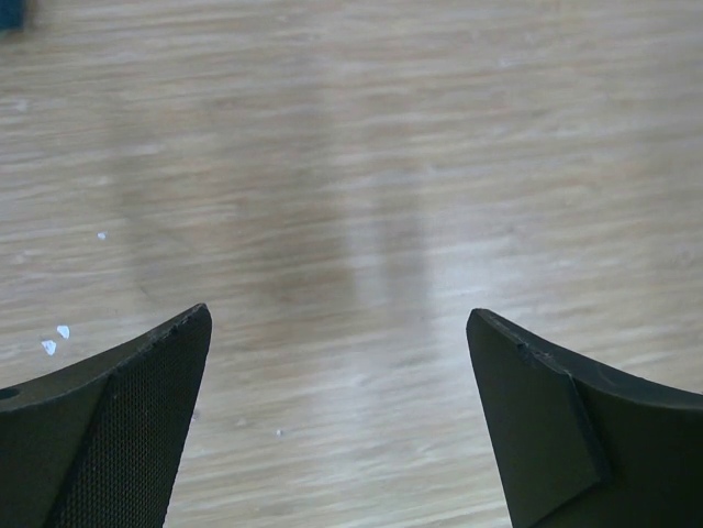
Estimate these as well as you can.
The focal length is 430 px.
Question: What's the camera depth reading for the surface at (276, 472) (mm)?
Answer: 229

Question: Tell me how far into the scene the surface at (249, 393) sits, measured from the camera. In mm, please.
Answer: 225

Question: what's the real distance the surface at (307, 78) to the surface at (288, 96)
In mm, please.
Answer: 13

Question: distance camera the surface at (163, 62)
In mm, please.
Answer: 211

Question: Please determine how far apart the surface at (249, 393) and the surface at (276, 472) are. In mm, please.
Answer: 46

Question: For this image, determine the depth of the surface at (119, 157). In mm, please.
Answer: 211

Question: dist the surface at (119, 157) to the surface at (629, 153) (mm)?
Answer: 274

